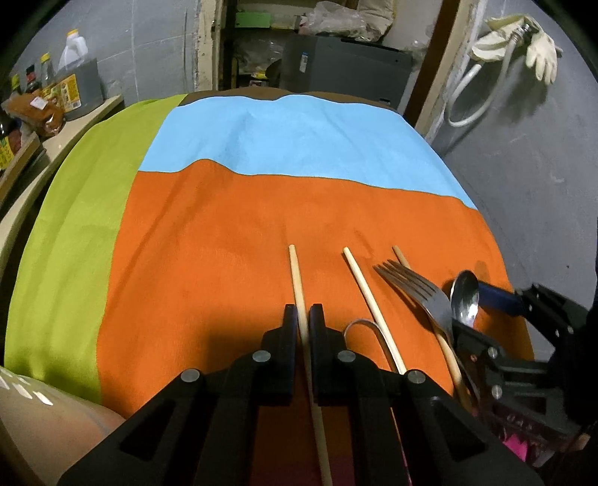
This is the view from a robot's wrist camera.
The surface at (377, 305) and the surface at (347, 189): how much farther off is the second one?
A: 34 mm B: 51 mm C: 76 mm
B

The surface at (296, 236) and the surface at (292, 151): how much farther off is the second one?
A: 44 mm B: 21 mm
A

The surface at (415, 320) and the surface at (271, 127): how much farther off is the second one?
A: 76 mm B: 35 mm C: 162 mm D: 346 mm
A

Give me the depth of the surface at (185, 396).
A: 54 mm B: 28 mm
A

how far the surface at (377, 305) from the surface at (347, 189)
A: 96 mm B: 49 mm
A

